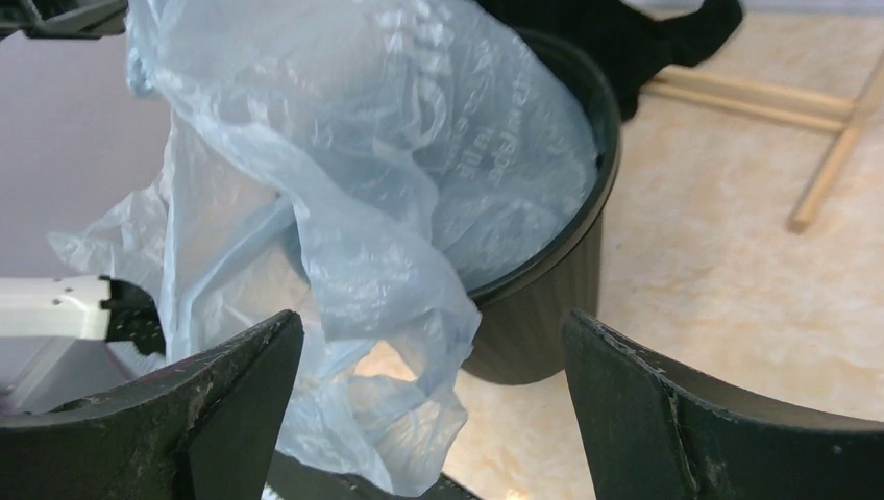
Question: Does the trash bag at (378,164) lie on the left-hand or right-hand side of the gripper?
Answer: Left

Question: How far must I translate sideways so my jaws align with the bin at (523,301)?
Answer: Right: 50 mm

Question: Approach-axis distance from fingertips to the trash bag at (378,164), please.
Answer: Around 100 mm

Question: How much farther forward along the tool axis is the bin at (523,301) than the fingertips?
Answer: Around 63 mm

